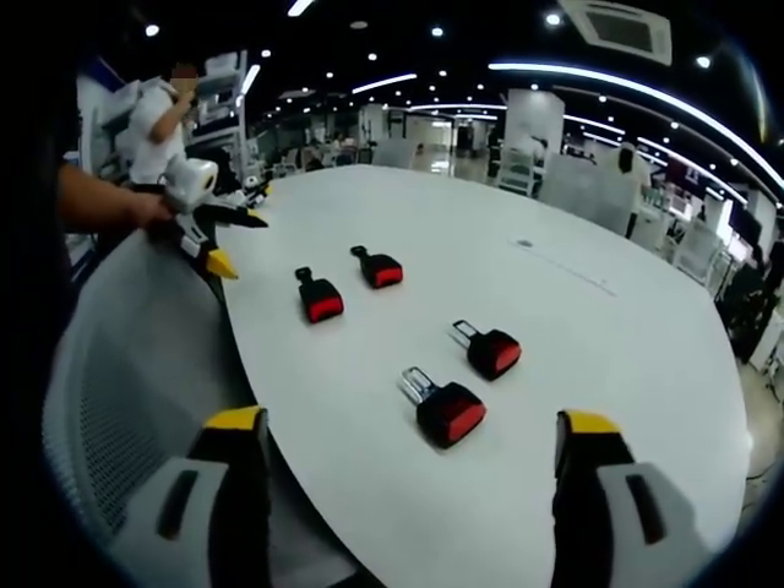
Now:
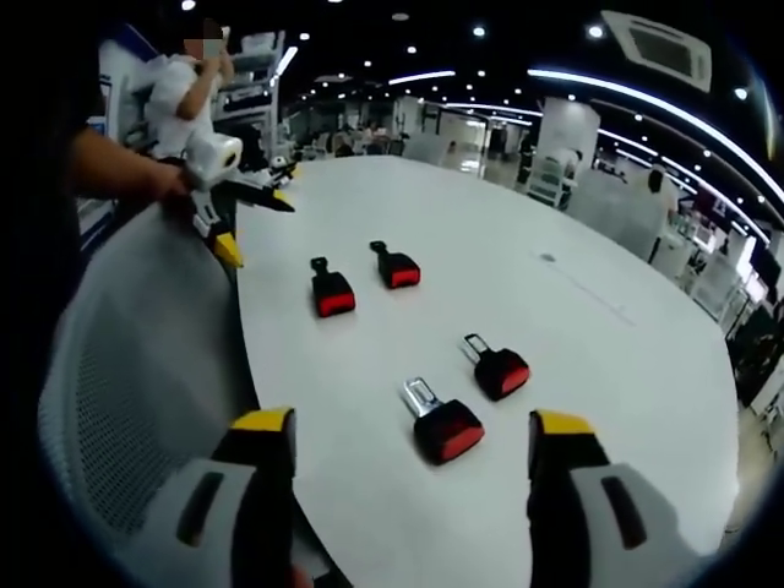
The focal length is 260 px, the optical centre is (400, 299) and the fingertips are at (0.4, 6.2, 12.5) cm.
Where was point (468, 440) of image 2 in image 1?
[471, 420]
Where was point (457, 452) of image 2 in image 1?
[462, 433]
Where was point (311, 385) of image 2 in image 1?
[309, 389]
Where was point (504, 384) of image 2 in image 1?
[497, 363]
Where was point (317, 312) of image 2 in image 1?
[308, 319]
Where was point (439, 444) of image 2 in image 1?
[443, 427]
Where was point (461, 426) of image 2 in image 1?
[462, 407]
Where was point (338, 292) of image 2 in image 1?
[326, 297]
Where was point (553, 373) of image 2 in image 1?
[543, 348]
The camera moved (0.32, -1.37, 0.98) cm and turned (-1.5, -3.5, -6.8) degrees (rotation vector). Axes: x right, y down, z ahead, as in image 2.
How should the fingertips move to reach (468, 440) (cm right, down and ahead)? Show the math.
Match in image 1: (471, 420)
Lens distortion: too large to triangulate
Estimated depth ≈ 18.7 cm
Right of the camera ≈ 5.7 cm
Down from the camera ≈ 11.7 cm
From the fingertips = (right, down, depth) - fingertips = (5.7, 11.7, 18.7) - (0.4, 6.2, 12.5) = (5.3, 5.5, 6.2) cm
Between the fingers? no
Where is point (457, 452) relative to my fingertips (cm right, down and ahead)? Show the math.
Match in image 1: (462, 433)
Lens distortion: too large to triangulate
Estimated depth ≈ 18.3 cm
Right of the camera ≈ 4.7 cm
Down from the camera ≈ 12.6 cm
From the fingertips = (right, down, depth) - fingertips = (4.7, 12.6, 18.3) - (0.4, 6.2, 12.5) = (4.3, 6.4, 5.8) cm
Between the fingers? no
